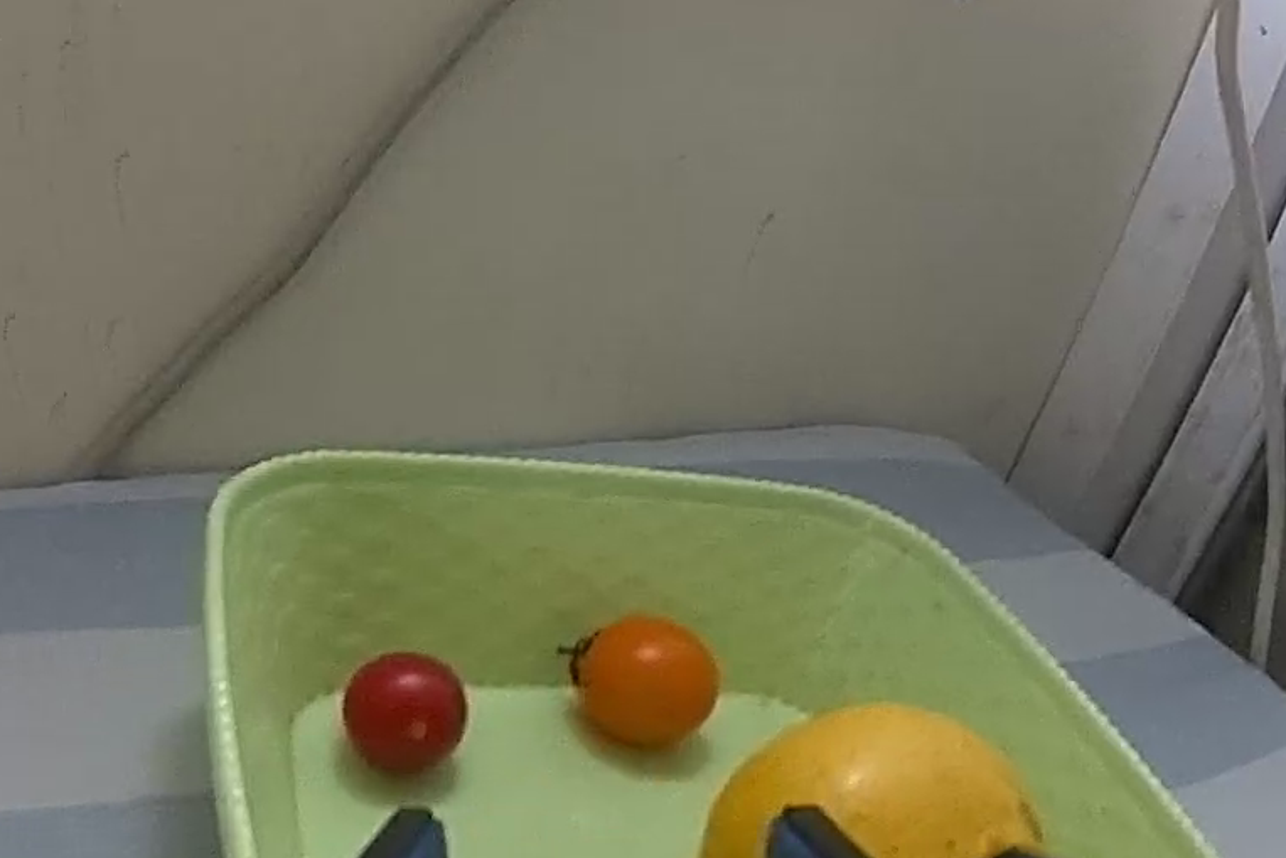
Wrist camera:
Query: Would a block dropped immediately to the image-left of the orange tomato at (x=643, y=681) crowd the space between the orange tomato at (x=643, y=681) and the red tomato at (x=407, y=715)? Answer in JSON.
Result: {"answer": "yes"}
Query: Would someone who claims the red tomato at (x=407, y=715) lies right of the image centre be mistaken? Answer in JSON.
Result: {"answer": "yes"}
